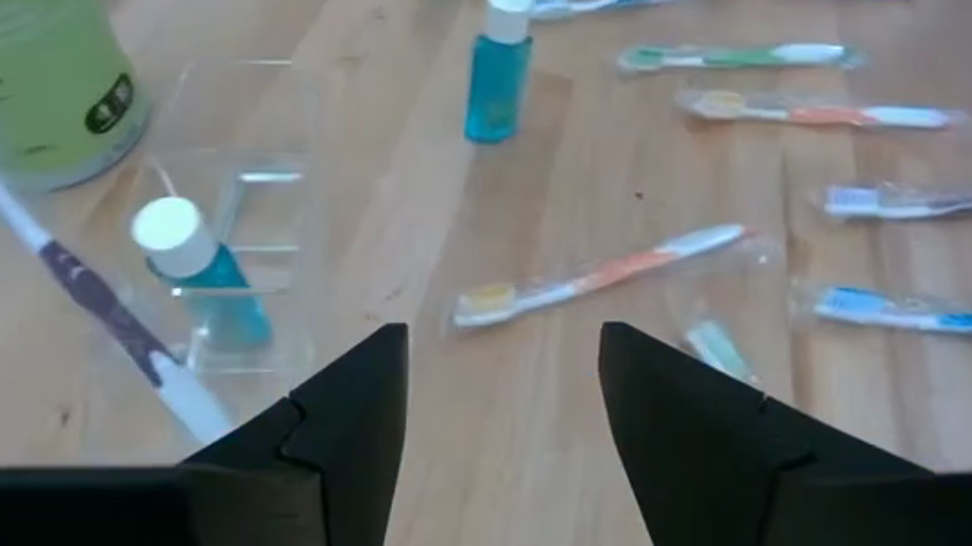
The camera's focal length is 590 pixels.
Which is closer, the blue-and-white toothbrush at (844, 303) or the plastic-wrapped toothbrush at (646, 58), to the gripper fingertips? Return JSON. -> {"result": "blue-and-white toothbrush"}
